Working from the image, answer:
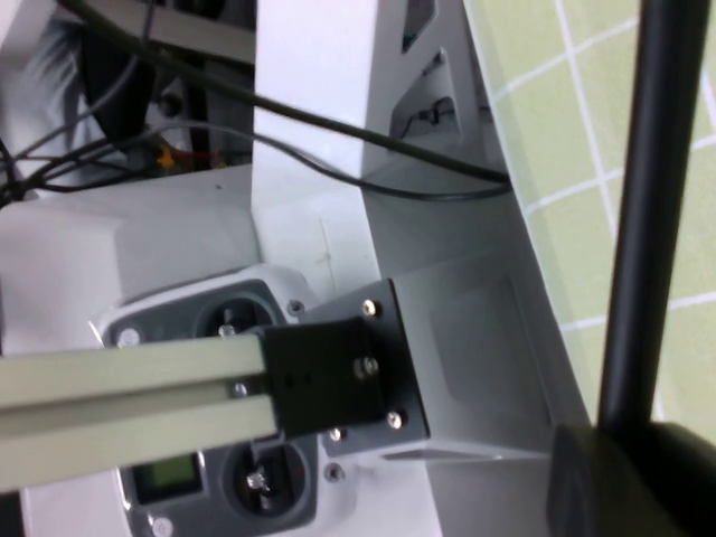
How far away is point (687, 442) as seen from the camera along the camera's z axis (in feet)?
0.33
